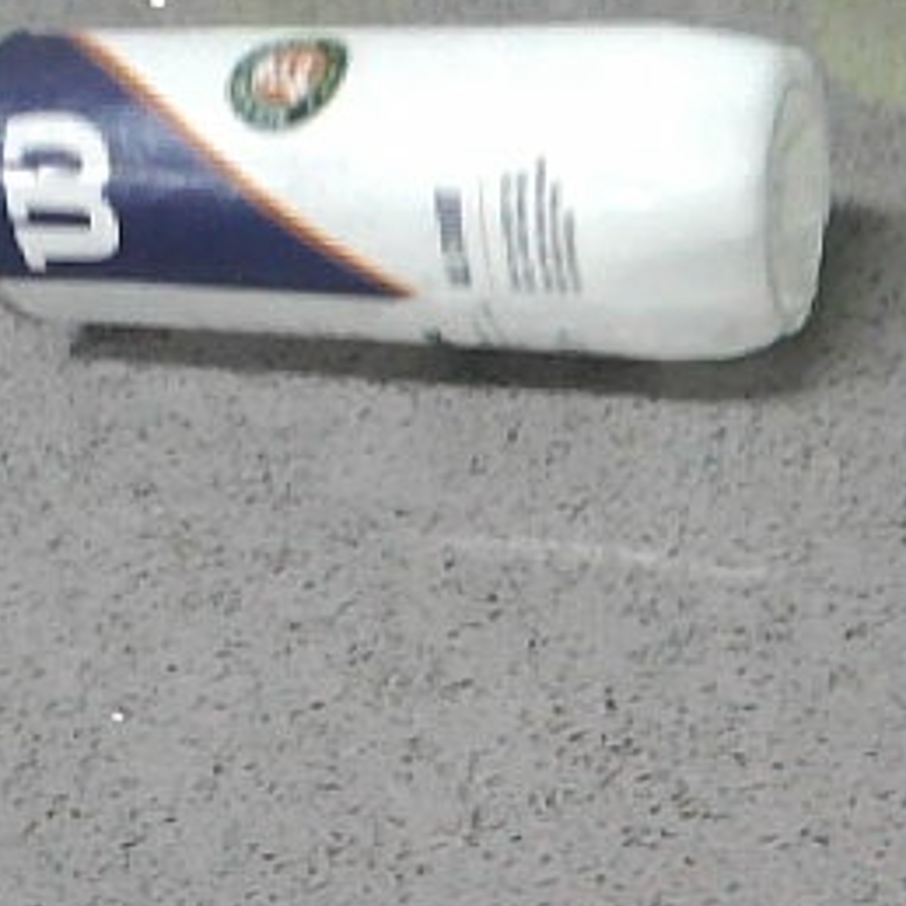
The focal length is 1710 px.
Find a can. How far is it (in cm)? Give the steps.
Position in the image: (610, 190)
Edge pixels: (383, 29), (383, 337)
Size in the image = 337 − 29 = 308 px
True size ≈ 6.7 cm
Depth = focal length × true size / size in the image = 1710 × 6.7 / 308 = 37.2 cm
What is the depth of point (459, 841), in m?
0.330
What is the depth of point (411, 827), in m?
0.334
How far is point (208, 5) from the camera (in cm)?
58.0
